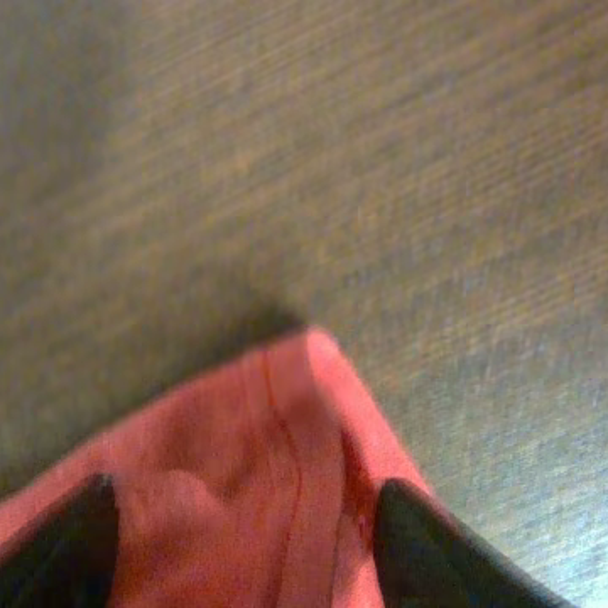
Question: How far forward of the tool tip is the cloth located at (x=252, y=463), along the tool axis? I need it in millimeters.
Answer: 15

